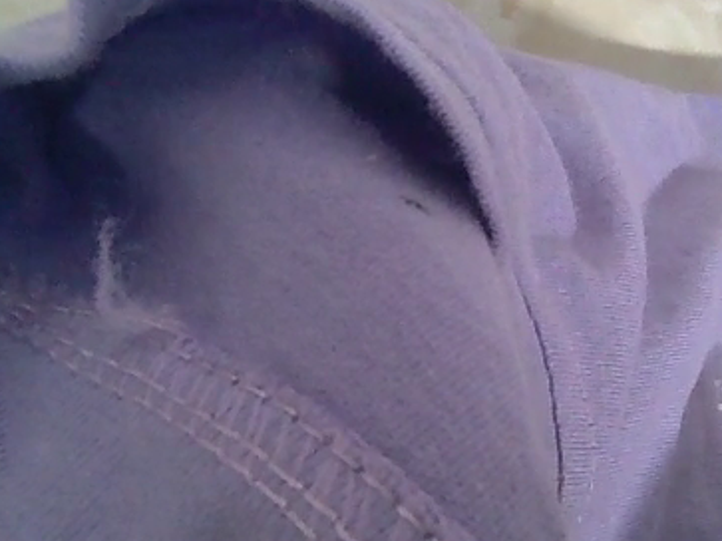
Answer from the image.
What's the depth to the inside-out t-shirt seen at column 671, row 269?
about 7.4 inches
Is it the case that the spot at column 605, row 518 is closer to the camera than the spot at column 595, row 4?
yep
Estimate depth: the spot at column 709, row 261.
about 7.4 inches
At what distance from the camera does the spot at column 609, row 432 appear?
about 6.6 inches
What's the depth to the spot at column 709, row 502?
about 6.9 inches
